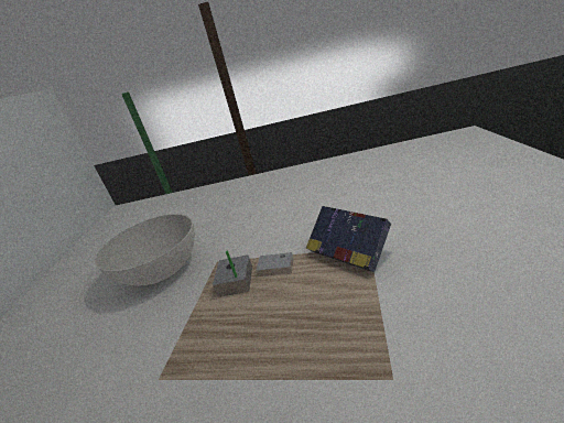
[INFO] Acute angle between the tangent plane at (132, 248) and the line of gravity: 30 degrees
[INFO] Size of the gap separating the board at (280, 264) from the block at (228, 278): 1.3 centimetres
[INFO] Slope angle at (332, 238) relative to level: 38 degrees
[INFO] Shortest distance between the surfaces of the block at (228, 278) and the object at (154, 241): 6.9 centimetres
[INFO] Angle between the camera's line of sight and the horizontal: 28 degrees
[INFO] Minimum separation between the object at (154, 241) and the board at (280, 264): 14.2 centimetres
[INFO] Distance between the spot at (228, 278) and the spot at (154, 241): 27.3 centimetres
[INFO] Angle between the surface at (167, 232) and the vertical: 29 degrees
